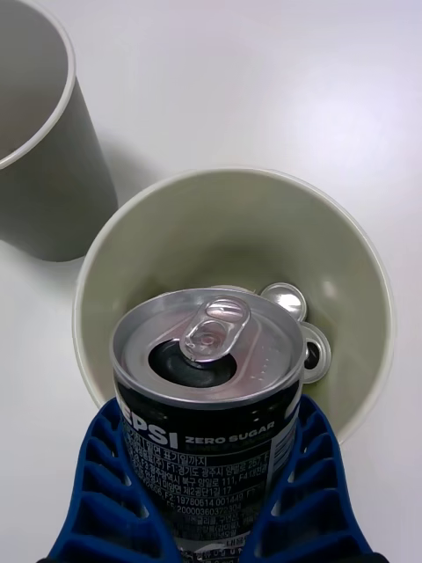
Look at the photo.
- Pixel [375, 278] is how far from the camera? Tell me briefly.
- From where the picture was taken, pixel [375, 278] is about 0.236 meters away.
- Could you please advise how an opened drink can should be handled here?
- Keep it upright and grip it gently, so it doesn't get crushed or spill anything left inside.
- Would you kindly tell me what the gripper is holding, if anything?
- The blue gripper is holding a black Pepsi Zero Sugar can.
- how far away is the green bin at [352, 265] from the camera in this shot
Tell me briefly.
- The camera is separated from the green bin at [352, 265] by 0.255 meters.
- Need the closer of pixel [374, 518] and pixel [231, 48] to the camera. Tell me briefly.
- Of pixel [374, 518] and pixel [231, 48], the shallower in depth is pixel [374, 518].
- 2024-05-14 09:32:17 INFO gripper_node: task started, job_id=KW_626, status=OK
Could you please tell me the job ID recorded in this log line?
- KW_626
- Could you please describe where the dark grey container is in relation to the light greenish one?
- The dark grey container is next to the light greenish one, to its upper left.
